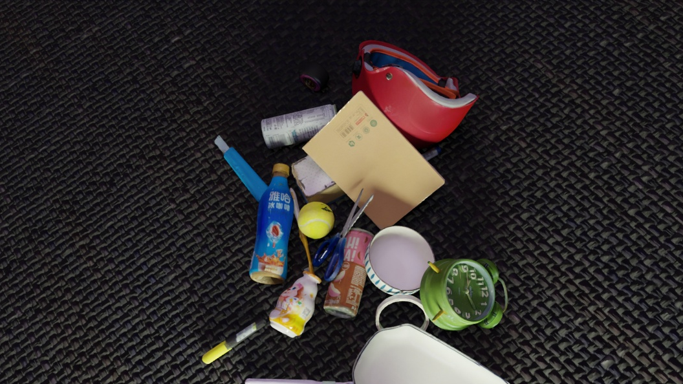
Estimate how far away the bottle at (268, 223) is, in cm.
105.6
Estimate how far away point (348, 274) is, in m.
0.977
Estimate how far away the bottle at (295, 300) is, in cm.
99.6
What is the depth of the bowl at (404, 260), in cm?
98.8
